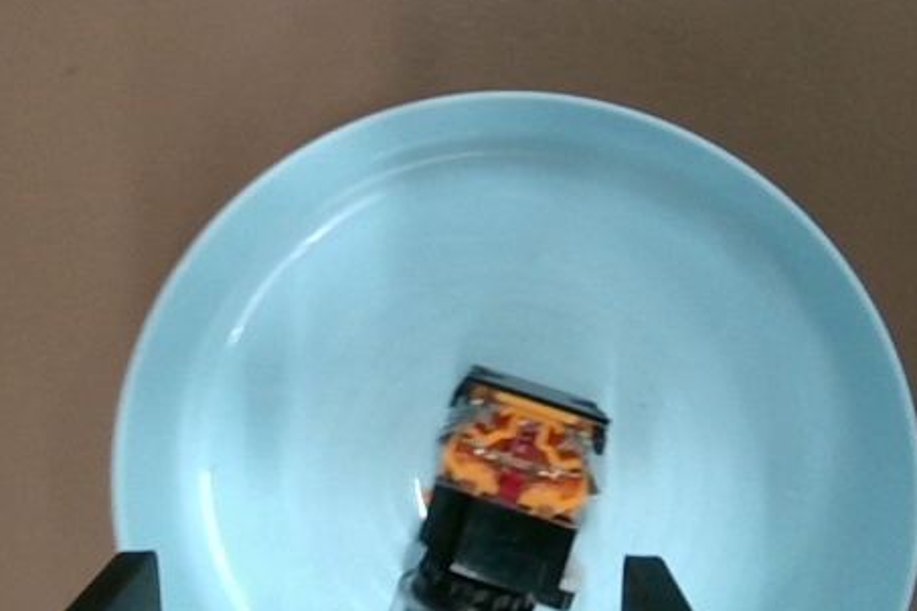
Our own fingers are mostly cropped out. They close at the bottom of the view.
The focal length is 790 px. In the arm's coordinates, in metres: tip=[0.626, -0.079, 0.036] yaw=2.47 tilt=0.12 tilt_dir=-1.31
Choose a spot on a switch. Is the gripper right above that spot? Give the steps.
Switch: pixel (505, 504)
Going straight down, the gripper lands at: (400, 578)
Offset right in the image ≈ 0.024 m
Offset up in the image ≈ 0.018 m
Image right, in the arm's axes = (cos(yaw), sin(yaw)) = (cos(2.47), sin(2.47)) = (-0.783, 0.622)
Image up, in the arm's axes = (-sin(yaw), cos(yaw)) = (-0.622, -0.783)
Move = offset right × image right + offset up × image up = 0.024 × (-0.783, 0.622) + 0.018 × (-0.622, -0.783) = (-0.030, 0.001) m
New position = tip + move = (0.626, -0.079) + (-0.030, 0.001) = (0.596, -0.078) m
Length of the move = √((-0.030)² + 0.001²) = 0.030 m
Lined up (within 0.02 m)? 0.030 ≥ 0.02, so no
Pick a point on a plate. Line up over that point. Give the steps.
Plate: pixel (373, 296)
Going straight down, the gripper lands at: (400, 578)
Offset right in the image ≈ -0.009 m
Offset up in the image ≈ 0.063 m
Image right, in the arm's axes = (cos(yaw), sin(yaw)) = (cos(2.47), sin(2.47)) = (-0.783, 0.622)
Image up, in the arm's axes = (-sin(yaw), cos(yaw)) = (-0.622, -0.783)
Move = offset right × image right + offset up × image up = -0.009 × (-0.783, 0.622) + 0.063 × (-0.622, -0.783) = (-0.032, -0.055) m
New position = tip + move = (0.626, -0.079) + (-0.032, -0.055) = (0.594, -0.134) m
Length of the move = √((-0.032)² + (-0.055)²) = 0.064 m
Already lined up (within 0.02 m)? 0.064 ≥ 0.02, so no
